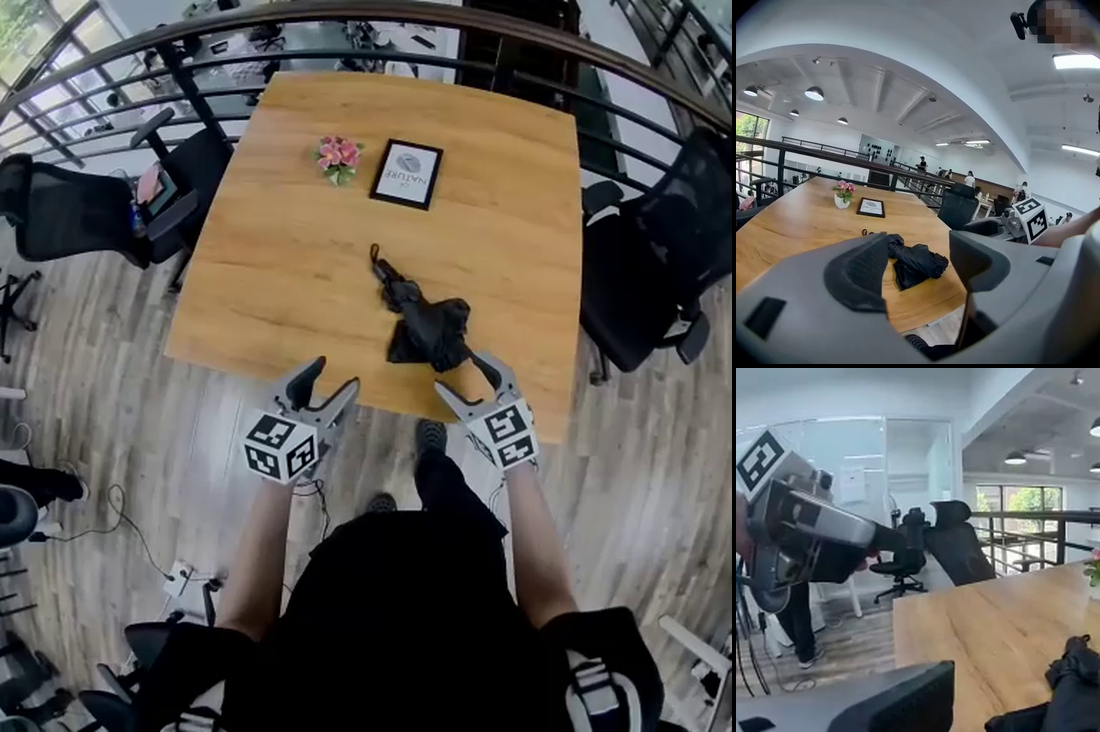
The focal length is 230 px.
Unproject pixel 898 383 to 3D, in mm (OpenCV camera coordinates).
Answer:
(-457, -2288, 3010)

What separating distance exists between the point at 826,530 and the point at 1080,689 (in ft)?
1.05

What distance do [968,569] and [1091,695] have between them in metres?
1.32

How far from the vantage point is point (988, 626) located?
497 mm

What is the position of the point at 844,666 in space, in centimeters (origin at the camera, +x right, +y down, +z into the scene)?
(-61.7, 86.6, 176.4)

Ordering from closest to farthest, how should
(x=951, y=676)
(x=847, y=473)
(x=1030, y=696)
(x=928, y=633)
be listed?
(x=951, y=676)
(x=1030, y=696)
(x=928, y=633)
(x=847, y=473)

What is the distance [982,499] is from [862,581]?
12.677ft

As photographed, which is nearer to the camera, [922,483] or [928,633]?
[928,633]

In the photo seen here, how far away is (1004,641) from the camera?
16.70 inches

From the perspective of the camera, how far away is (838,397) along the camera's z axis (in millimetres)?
3011

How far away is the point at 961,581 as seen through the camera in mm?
1412

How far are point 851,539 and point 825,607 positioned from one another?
325.6cm

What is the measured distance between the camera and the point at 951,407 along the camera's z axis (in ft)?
10.25

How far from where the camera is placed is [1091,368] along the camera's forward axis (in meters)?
2.44

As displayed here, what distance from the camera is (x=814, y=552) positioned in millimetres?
283

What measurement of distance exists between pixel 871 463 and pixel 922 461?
897 mm

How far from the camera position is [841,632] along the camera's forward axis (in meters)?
2.38

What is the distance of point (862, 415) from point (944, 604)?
324.0 cm

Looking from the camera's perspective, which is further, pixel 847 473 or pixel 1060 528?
pixel 847 473

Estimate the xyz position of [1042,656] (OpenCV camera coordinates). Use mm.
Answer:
(209, 199, 342)

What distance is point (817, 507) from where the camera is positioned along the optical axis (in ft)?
0.70

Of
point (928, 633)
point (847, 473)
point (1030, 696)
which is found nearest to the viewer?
point (1030, 696)
